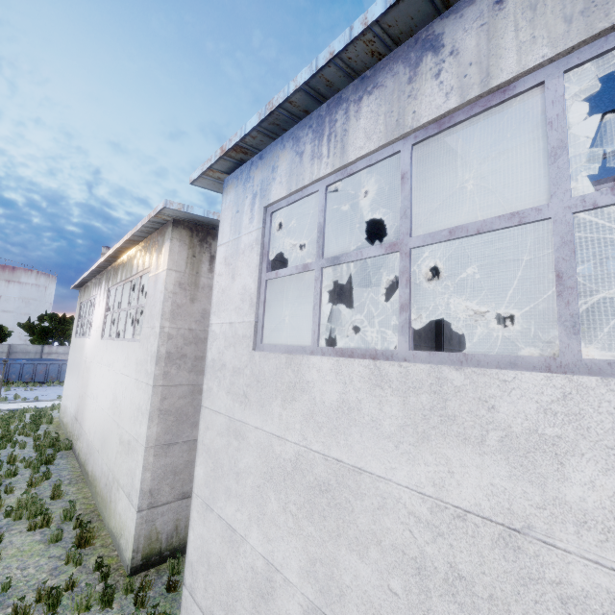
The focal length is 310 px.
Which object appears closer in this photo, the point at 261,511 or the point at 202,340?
the point at 261,511

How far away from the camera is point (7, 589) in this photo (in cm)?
593

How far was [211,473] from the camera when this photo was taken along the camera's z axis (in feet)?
15.0

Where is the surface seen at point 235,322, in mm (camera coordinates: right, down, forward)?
(-1083, 225, 4652)

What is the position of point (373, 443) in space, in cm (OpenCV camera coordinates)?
(57, 118, 266)

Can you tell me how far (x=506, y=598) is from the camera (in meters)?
1.86

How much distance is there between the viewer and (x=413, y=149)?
290 cm

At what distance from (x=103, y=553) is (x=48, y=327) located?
134 feet

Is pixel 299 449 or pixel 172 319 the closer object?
pixel 299 449

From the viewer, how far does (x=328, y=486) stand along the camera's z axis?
9.70ft

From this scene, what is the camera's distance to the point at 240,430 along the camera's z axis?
4.17 m

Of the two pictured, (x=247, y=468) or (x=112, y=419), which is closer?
(x=247, y=468)

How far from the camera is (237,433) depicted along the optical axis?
4.21 metres

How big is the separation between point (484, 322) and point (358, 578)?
1403 centimetres

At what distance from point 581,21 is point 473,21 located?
842 mm

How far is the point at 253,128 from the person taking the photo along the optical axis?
424 cm

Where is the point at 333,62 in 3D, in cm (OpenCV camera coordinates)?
(28, -256, 322)

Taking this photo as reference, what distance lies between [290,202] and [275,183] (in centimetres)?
48

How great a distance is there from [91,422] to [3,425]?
902 cm

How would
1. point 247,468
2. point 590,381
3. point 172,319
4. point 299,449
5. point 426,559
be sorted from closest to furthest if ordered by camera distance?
point 590,381 < point 426,559 < point 299,449 < point 247,468 < point 172,319

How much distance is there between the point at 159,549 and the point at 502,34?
10.0 metres

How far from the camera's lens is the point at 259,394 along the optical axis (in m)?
3.96

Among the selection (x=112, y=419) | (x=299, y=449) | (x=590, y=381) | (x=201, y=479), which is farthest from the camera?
(x=112, y=419)
